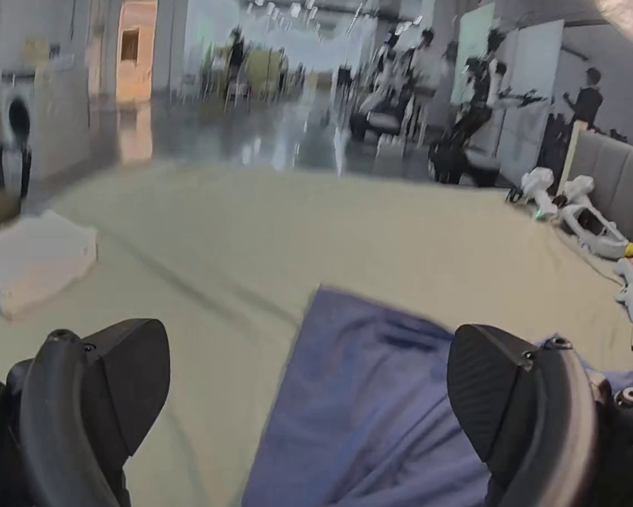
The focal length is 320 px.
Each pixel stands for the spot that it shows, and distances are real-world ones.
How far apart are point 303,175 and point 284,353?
790 millimetres

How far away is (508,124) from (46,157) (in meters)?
4.497

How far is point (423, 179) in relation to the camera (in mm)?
2860

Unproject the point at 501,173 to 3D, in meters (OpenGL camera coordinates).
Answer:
(2.173, 0.845, -3.208)

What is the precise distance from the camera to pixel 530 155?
256.3 cm

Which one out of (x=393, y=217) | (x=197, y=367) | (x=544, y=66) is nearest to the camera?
(x=197, y=367)

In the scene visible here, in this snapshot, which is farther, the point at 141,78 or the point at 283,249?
the point at 141,78

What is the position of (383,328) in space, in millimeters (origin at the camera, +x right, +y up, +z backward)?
(107, -125, -504)

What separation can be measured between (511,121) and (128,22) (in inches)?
294.43

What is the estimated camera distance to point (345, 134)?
4.296 m

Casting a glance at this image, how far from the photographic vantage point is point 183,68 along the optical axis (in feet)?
18.190

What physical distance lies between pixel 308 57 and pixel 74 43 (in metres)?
5.475

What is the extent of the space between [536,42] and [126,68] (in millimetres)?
7506

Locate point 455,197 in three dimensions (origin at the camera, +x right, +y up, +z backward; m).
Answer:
(0.524, 0.193, -1.102)

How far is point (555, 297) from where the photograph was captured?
598mm

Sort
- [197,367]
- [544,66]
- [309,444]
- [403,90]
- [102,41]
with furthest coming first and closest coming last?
[102,41], [403,90], [544,66], [197,367], [309,444]

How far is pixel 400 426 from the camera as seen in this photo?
350 mm

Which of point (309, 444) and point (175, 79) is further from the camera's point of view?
point (175, 79)

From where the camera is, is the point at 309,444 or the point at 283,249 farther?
the point at 283,249

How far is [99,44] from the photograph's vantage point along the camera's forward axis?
4.731 meters

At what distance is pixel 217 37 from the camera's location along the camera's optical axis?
548.4cm

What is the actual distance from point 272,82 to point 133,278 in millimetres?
6856

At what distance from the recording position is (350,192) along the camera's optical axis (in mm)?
1028
